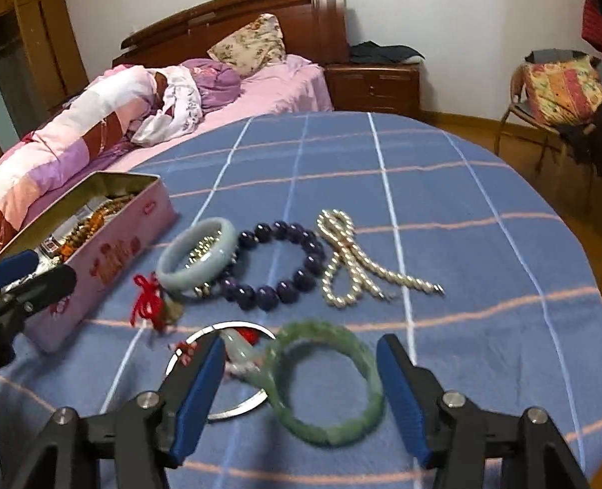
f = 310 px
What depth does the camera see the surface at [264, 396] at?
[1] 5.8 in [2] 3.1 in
1
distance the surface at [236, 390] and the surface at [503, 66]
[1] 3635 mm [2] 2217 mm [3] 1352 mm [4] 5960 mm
2
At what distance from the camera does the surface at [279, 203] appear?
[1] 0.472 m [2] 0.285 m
2
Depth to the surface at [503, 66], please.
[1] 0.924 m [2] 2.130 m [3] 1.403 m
3
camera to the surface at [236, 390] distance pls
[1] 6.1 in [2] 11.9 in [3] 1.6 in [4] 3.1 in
1
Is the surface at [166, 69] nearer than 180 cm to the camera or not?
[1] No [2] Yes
2
